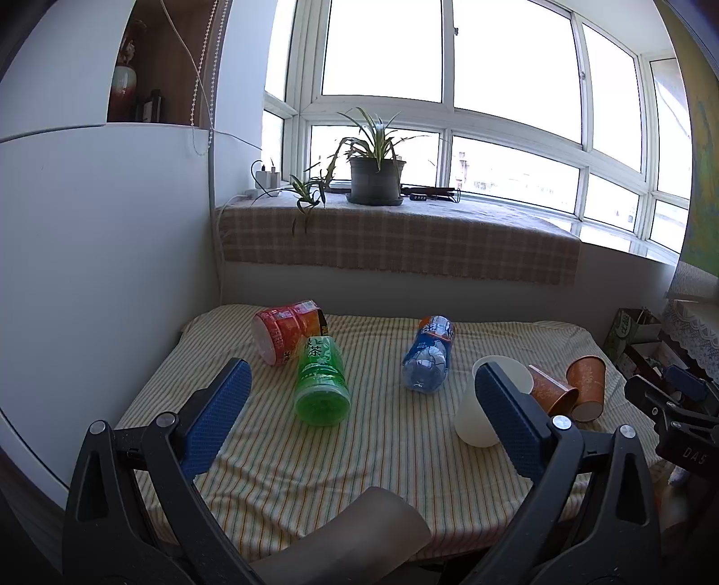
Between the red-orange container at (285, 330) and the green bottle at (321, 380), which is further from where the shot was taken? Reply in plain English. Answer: Looking at the green bottle at (321, 380) and the red-orange container at (285, 330), the one further back is the red-orange container.
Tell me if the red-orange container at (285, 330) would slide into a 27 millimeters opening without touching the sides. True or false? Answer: false
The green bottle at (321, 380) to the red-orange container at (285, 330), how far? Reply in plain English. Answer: The vector from the green bottle at (321, 380) to the red-orange container at (285, 330) has a length of 104 millimeters.
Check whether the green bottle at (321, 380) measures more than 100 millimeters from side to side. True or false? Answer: false
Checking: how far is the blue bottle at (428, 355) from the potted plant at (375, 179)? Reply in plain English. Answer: A straight line from the blue bottle at (428, 355) to the potted plant at (375, 179) would be 446 millimeters long.
